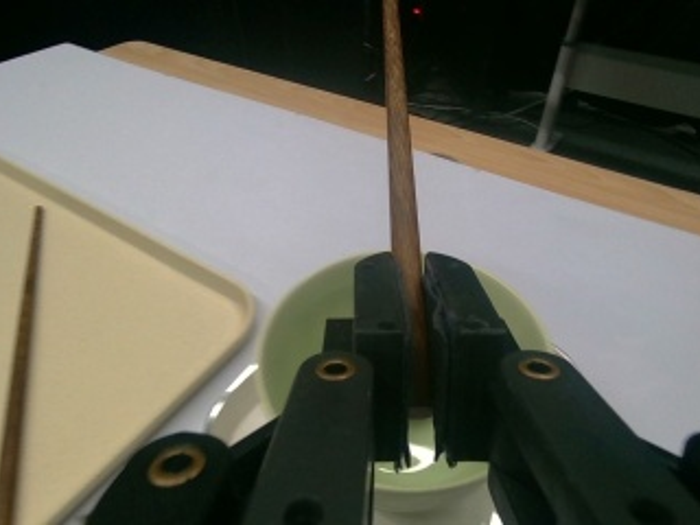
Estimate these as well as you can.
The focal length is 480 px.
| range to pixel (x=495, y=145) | 48.9 centimeters. |
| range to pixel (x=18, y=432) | 24.4 centimeters. |
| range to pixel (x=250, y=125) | 48.1 centimeters. |
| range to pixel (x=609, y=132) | 175.9 centimeters. |
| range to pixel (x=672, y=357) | 27.0 centimeters. |
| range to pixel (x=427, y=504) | 16.7 centimeters. |
